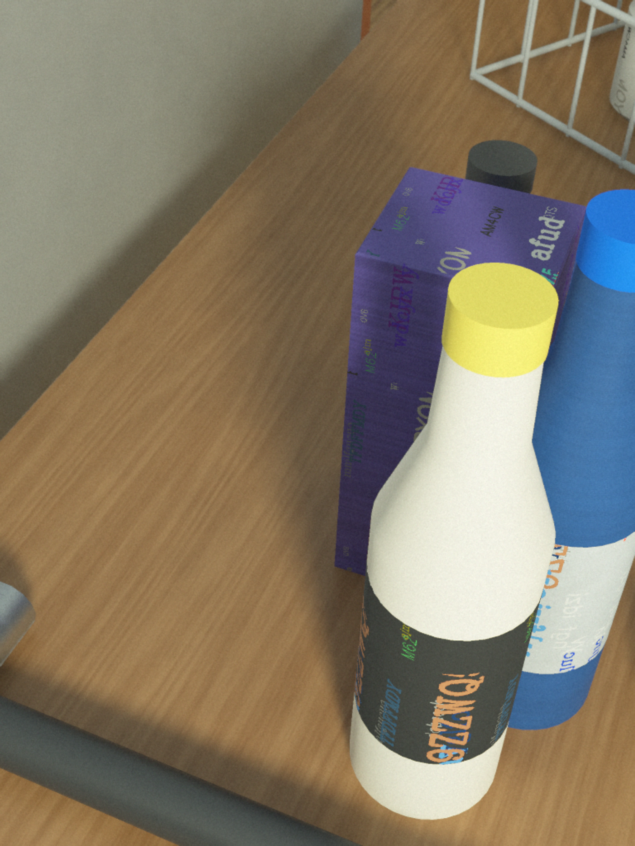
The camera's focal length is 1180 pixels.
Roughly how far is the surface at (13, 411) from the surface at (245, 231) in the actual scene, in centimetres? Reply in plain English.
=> The straight-line distance between the surface at (13, 411) and the surface at (245, 231) is 19.1 cm.
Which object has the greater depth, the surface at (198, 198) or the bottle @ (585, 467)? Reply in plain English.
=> Of the surface at (198, 198) and the bottle @ (585, 467), the one with the larger depth is the surface at (198, 198).
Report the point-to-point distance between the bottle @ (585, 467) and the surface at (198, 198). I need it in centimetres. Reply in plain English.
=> The distance from the bottle @ (585, 467) to the surface at (198, 198) is 61.4 cm.
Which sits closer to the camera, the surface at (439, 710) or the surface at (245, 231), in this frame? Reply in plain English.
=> Comparing how far the surface at (439, 710) and the surface at (245, 231) are from the camera, the nearer is the surface at (439, 710).
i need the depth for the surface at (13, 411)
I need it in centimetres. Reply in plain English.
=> The depth at the surface at (13, 411) is 77.1 cm.
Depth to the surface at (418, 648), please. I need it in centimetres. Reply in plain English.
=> The depth of the surface at (418, 648) is 38.9 cm.
